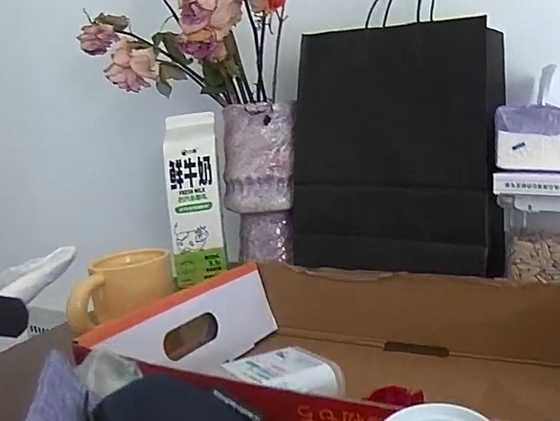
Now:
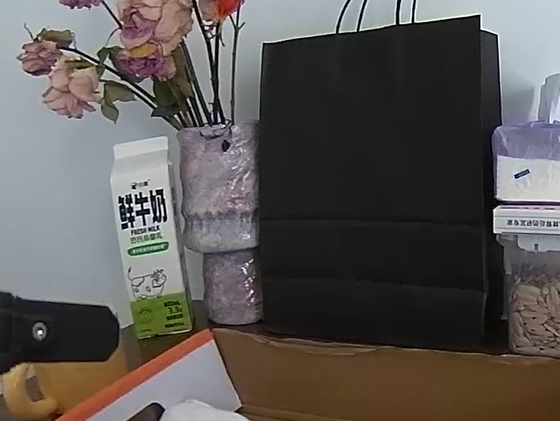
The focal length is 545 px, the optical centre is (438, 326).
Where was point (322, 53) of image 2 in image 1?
[353, 44]
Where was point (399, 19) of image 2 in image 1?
[419, 17]
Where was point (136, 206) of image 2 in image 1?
[185, 169]
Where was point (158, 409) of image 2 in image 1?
[211, 319]
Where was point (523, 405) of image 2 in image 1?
[511, 322]
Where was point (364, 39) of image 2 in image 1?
[389, 34]
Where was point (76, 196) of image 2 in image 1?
[118, 168]
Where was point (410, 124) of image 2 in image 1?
[426, 105]
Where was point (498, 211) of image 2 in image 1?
[497, 176]
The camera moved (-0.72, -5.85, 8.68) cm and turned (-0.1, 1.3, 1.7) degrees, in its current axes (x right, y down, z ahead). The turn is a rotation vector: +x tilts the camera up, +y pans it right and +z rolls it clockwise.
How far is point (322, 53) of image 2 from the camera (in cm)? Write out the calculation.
Match in image 1: (353, 44)
Lens distortion: too large to triangulate
Estimated depth ≈ 50.6 cm
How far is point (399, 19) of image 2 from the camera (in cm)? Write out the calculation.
Match in image 1: (419, 17)
Lens distortion: too large to triangulate
Estimated depth ≈ 55.3 cm
